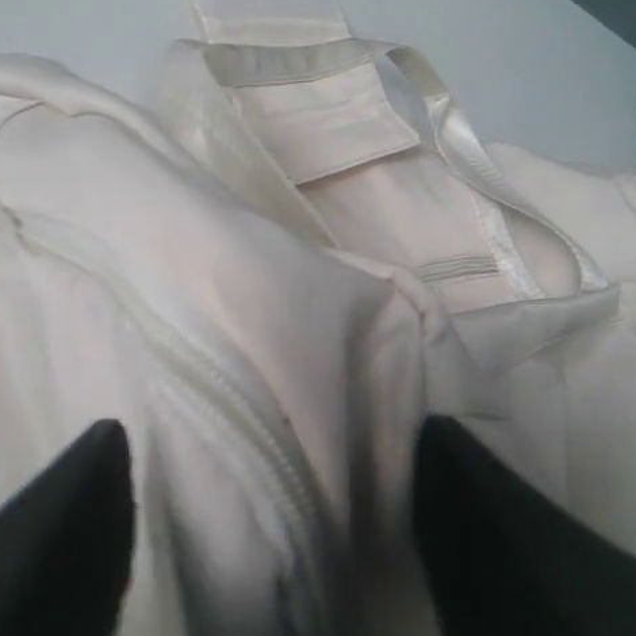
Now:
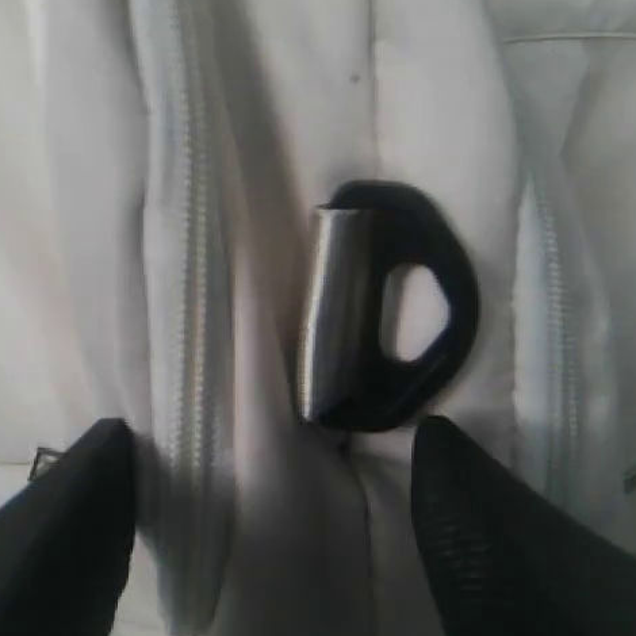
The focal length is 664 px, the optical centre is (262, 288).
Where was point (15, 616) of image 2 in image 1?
on the gripper
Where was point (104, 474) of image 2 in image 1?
on the gripper
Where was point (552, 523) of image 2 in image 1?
on the gripper
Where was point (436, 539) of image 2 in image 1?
on the gripper
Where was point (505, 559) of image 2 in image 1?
on the gripper
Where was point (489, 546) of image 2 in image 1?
on the gripper
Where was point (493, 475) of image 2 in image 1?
on the gripper
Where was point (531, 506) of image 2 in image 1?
on the gripper
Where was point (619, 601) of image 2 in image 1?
on the gripper
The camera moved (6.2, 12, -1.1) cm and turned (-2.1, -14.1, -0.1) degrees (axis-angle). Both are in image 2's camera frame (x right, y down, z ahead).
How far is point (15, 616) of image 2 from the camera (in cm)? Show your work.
Same point in image 1: it moves with the camera, so can't triangulate
Estimated depth ≈ 7.5 cm
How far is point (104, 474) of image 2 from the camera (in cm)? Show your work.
Same point in image 1: it moves with the camera, so can't triangulate
Estimated depth ≈ 10.5 cm
